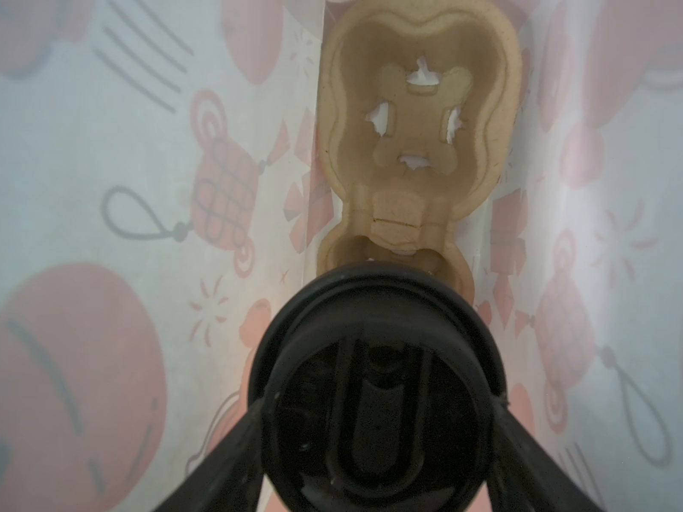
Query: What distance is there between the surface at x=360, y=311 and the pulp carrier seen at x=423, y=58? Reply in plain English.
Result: Straight-line distance, the surface at x=360, y=311 to the pulp carrier seen at x=423, y=58: 15.6 cm.
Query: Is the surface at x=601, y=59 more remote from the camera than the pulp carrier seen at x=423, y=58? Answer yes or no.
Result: no
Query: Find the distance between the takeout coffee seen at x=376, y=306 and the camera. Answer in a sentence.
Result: In this image, the depth of the takeout coffee seen at x=376, y=306 is roughly 8.1 cm.
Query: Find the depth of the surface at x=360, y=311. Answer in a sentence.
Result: The estimated depth of the surface at x=360, y=311 from the camera is 7.9 cm.
